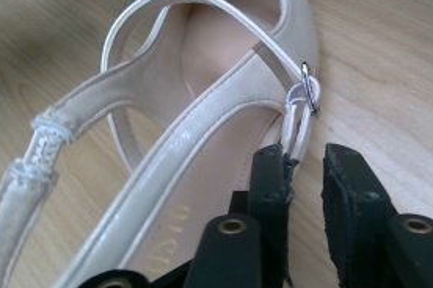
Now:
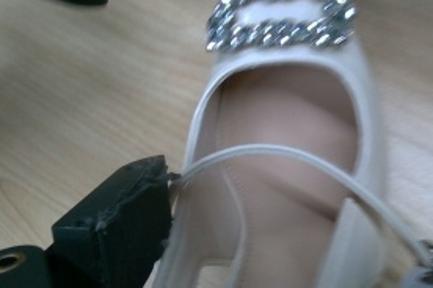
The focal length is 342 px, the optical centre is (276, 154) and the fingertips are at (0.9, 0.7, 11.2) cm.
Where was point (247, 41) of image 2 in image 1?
out of view
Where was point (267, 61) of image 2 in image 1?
out of view
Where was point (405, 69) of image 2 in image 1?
[353, 6]
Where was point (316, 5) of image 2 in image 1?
out of view
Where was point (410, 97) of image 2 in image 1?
[354, 28]
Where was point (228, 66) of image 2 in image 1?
out of view
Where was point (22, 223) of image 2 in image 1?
[29, 116]
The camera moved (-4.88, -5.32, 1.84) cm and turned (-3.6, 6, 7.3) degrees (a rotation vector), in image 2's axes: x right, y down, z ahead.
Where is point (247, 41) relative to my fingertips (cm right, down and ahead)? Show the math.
Same point in image 1: out of view, so can't triangulate
Depth by eye ~ 12.8 cm
Right of the camera = (x - centre x) * depth / focal length = (247 - 276) * 12.8 / 342 = -1.1 cm
Down from the camera = (y - centre y) * depth / focal length = (41 - 154) * 12.8 / 342 = -4.2 cm
Offset = (right, down, depth) - fingertips = (-1.1, -4.2, 12.8) - (0.9, 0.7, 11.2) = (-2.0, -4.9, 1.6) cm
Between the fingers? no
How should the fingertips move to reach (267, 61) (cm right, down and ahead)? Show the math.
Same point in image 1: out of view, so can't triangulate
Depth by eye ~ 12.5 cm
Right of the camera = (x - centre x) * depth / focal length = (267 - 276) * 12.5 / 342 = -0.3 cm
Down from the camera = (y - centre y) * depth / focal length = (61 - 154) * 12.5 / 342 = -3.4 cm
Offset = (right, down, depth) - fingertips = (-0.3, -3.4, 12.5) - (0.9, 0.7, 11.2) = (-1.2, -4.1, 1.3) cm
Between the fingers? no
